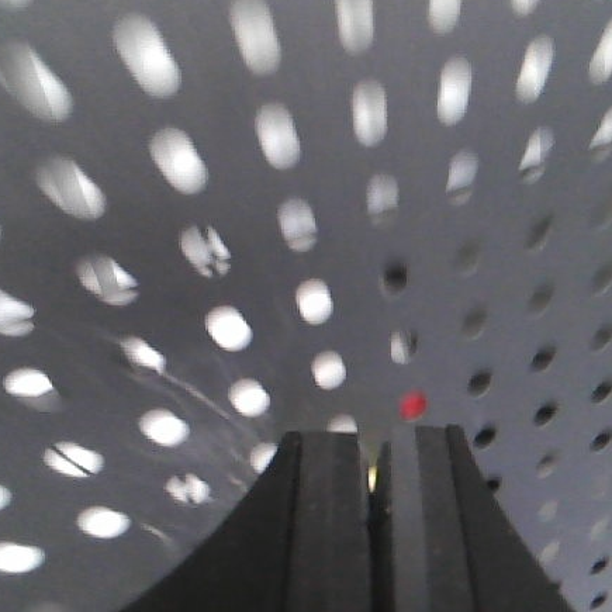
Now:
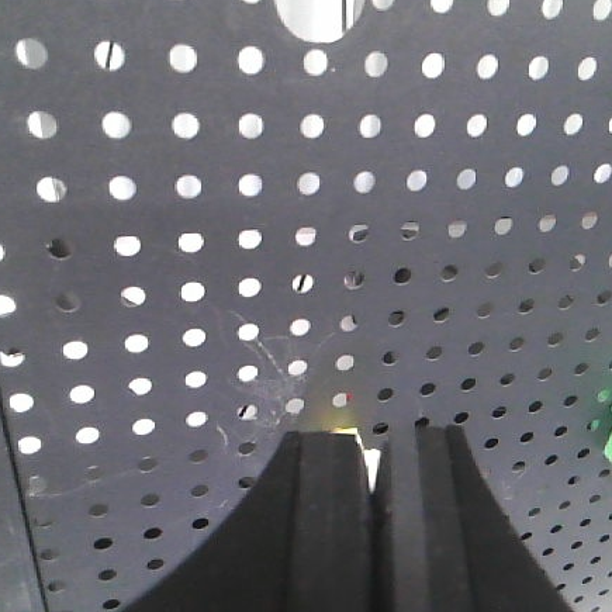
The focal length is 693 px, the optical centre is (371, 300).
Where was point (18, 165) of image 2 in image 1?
out of view
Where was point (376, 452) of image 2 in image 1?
hidden
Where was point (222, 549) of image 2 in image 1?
on the gripper
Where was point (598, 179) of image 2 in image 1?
out of view
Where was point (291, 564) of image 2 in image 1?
on the gripper
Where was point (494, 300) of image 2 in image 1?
[550, 214]
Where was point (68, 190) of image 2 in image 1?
out of view
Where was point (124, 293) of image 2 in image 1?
out of view
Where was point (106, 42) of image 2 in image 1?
out of view
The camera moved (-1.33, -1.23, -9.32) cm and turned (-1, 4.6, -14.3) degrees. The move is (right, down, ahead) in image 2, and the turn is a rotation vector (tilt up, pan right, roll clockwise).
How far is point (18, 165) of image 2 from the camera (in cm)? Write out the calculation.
Match in image 1: out of view, so can't triangulate
Estimated depth ≈ 17.4 cm
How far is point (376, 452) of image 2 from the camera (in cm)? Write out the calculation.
Match in image 1: hidden, so can't triangulate
Estimated depth ≈ 25.3 cm
